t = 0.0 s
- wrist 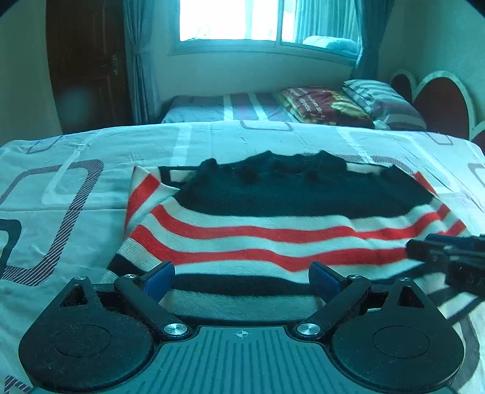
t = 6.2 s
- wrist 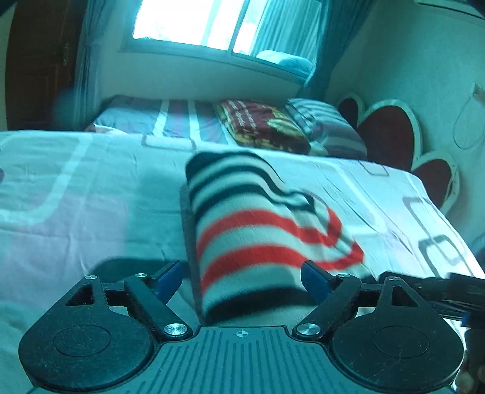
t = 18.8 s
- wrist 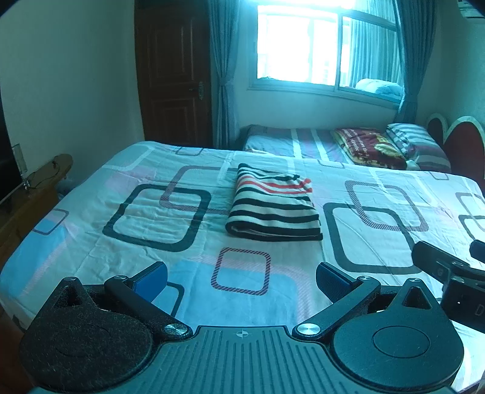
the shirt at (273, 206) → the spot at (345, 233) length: 19.6 cm
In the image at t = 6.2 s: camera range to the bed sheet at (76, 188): 25.2 cm
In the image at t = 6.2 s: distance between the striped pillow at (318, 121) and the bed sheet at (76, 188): 150.4 cm
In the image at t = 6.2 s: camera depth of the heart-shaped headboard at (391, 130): 141.5 cm
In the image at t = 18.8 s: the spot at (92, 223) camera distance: 51.6 cm
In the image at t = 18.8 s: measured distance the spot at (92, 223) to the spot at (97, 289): 55.2 cm
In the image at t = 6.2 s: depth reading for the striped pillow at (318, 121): 141.5 cm
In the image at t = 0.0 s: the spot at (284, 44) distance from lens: 150.0 cm
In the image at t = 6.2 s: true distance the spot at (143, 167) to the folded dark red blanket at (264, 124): 107.4 cm
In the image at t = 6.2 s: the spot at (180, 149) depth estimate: 40.6 cm
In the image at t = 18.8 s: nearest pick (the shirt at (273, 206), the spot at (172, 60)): the shirt at (273, 206)
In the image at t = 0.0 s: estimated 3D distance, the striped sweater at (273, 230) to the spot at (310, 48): 200.5 cm
